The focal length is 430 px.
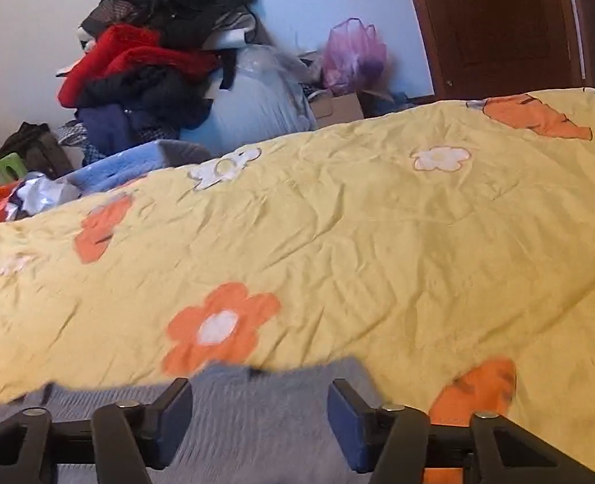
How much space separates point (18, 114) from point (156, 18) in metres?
1.478

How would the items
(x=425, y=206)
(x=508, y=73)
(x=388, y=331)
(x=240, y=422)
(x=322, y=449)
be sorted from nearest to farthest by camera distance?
(x=322, y=449), (x=240, y=422), (x=388, y=331), (x=425, y=206), (x=508, y=73)

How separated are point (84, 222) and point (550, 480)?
2.160 feet

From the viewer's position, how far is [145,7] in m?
1.544

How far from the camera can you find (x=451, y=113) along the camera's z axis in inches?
20.83

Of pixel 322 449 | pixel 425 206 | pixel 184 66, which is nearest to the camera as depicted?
pixel 322 449

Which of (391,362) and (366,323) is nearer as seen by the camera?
(391,362)

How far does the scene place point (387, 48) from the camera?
6.683 ft

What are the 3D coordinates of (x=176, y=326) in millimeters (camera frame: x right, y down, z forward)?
(-100, 69, 339)

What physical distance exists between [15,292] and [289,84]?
1.513 m

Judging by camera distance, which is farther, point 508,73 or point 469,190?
point 508,73

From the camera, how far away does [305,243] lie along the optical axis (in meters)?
0.381

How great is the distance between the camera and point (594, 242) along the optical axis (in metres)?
0.264

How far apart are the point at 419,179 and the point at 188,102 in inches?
55.61

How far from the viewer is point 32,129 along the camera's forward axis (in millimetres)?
2322

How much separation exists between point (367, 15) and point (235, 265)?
6.595 ft

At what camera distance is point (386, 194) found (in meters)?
0.405

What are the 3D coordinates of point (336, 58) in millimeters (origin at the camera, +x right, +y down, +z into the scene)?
(185, -831, 1823)

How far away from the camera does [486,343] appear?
0.757ft

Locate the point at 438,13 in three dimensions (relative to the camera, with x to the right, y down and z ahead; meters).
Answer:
(0.725, -1.164, 1.871)

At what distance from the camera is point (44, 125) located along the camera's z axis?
2.396 meters

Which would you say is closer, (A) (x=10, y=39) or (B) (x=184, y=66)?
(B) (x=184, y=66)

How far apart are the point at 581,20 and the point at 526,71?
46.5cm
